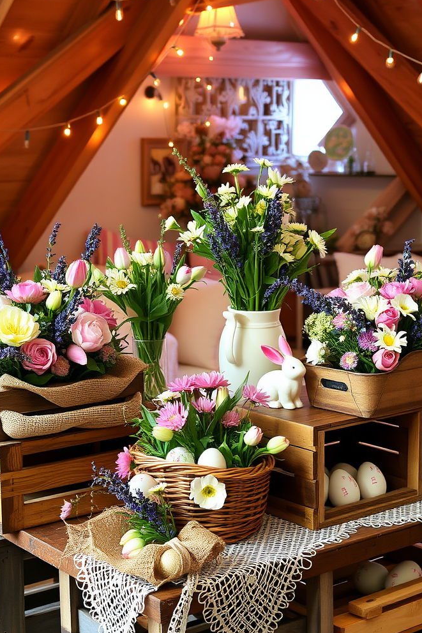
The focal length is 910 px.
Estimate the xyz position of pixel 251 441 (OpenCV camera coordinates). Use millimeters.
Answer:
(77, 240, 1739)

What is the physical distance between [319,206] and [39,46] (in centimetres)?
297

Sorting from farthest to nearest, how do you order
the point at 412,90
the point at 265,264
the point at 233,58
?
the point at 233,58, the point at 412,90, the point at 265,264

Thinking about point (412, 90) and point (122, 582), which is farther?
point (412, 90)

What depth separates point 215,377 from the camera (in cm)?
182

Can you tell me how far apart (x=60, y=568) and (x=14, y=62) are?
3.00 m

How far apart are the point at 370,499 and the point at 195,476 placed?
46cm

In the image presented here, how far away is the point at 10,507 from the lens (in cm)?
192

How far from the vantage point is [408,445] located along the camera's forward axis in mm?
2029

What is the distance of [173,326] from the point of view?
14.0 feet

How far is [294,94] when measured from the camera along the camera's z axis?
6708 mm

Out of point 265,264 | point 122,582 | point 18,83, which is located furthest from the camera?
point 18,83

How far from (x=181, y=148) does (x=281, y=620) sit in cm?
442

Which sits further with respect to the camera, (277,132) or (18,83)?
(277,132)

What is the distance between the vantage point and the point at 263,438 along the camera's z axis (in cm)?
188

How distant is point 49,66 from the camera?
4142 mm

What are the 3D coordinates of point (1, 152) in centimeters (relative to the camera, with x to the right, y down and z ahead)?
(-106, -83, 468)

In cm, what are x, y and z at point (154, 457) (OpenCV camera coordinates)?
(-11, 27, 176)

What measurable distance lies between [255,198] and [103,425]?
62 centimetres

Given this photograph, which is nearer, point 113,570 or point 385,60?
point 113,570

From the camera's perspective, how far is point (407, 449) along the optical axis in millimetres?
2036

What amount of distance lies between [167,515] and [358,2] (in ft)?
12.8

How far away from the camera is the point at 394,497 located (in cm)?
200
